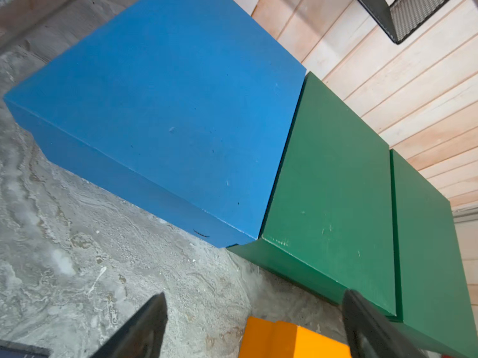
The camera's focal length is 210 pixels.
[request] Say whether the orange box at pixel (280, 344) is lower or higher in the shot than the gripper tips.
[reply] Lower.
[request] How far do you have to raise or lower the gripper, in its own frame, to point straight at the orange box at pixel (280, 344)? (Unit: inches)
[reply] 6.9 inches down.
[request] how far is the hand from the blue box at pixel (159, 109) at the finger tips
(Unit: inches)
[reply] 8.2 inches.
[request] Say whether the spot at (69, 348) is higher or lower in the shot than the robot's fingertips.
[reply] Lower.
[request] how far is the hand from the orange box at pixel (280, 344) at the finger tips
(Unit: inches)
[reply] 7.5 inches.
